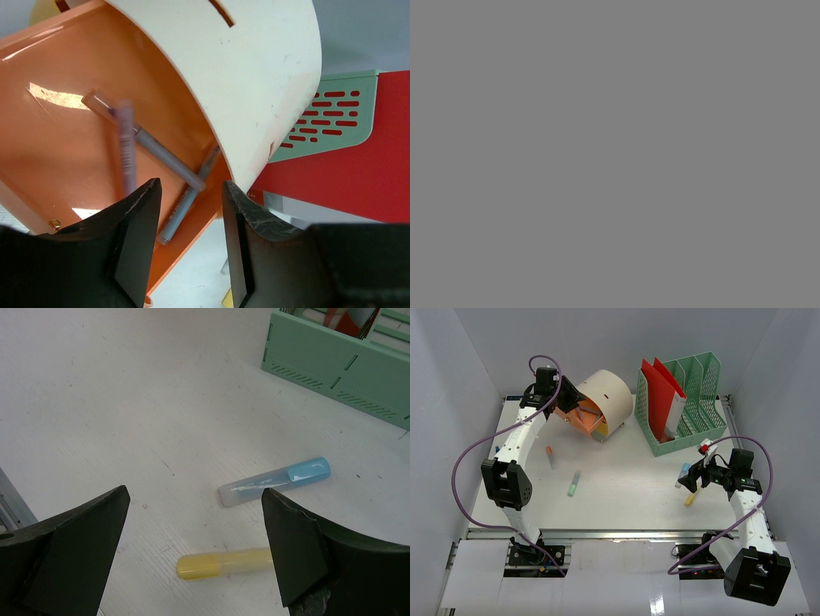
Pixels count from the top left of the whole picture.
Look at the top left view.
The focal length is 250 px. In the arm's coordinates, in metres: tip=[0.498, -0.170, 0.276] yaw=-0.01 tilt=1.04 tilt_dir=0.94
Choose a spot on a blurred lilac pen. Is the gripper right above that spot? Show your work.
Blurred lilac pen: at (126, 151)
Going straight down, the gripper lands at: (138, 172)
Error right in the image ≈ -0.013 m
Error up in the image ≈ 0.018 m
Image right, in the arm's axes = (cos(yaw), sin(yaw)) = (cos(-0.01), sin(-0.01)) = (1.000, -0.010)
Image up, in the arm's axes = (-sin(yaw), cos(yaw)) = (0.010, 1.000)
Move = error right · image right + error up · image up = -0.013 · (1.000, -0.010) + 0.018 · (0.010, 1.000) = (-0.013, 0.018) m
New position = tip + move = (0.498, -0.170) + (-0.013, 0.018) = (0.485, -0.152) m
Distance to move = √((-0.013)² + 0.018²) = 0.022 m
Lined up (within 0.02 m)? 0.022 ≥ 0.02, so no
